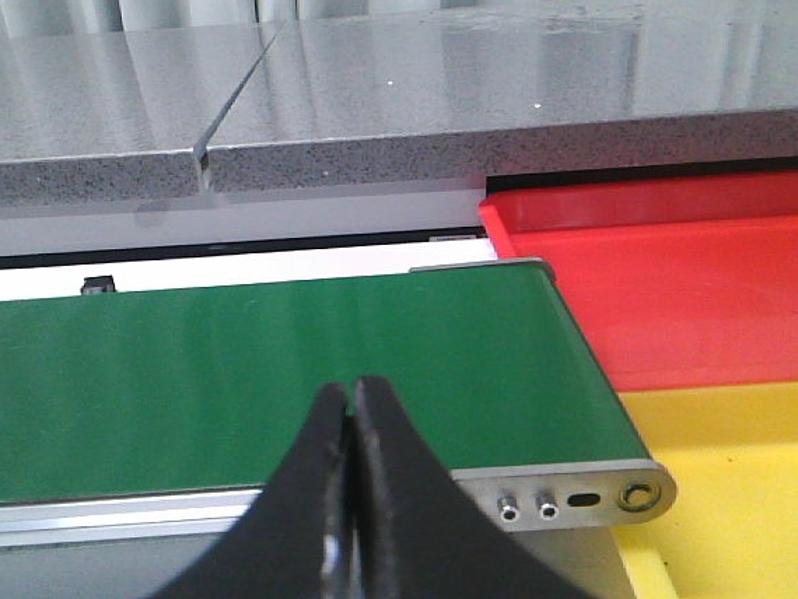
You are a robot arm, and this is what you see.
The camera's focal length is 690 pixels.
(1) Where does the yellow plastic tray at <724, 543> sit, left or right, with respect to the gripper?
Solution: Going by the photo, right.
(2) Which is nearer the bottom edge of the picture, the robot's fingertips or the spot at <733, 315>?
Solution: The robot's fingertips are closer to the bottom edge than the spot at <733, 315>.
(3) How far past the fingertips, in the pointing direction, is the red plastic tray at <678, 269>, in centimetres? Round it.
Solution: 36 cm forward.
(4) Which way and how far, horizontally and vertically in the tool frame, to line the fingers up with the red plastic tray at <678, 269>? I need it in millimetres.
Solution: You'd move 230 mm to the right and 117 mm down.
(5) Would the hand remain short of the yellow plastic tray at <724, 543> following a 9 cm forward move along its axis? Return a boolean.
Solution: True
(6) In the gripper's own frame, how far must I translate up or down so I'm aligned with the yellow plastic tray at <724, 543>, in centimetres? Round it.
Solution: Move the gripper 15 cm down.
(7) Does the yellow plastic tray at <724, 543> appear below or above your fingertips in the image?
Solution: In the image, the yellow plastic tray at <724, 543> is below the fingertips.
